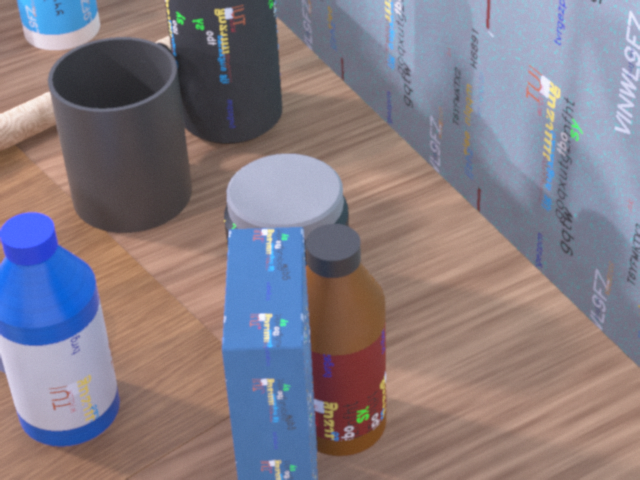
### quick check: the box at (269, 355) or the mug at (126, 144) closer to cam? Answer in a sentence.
Of the box at (269, 355) and the mug at (126, 144), the shallower in depth is the box.

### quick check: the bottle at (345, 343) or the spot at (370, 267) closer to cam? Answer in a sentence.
Of the bottle at (345, 343) and the spot at (370, 267), the shallower in depth is the bottle at (345, 343).

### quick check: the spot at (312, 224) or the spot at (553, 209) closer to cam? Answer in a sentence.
Of the spot at (312, 224) and the spot at (553, 209), the shallower in depth is the spot at (312, 224).

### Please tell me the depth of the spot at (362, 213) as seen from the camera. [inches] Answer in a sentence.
From the viewpoint of this photo, the spot at (362, 213) is 39.2 inches away.

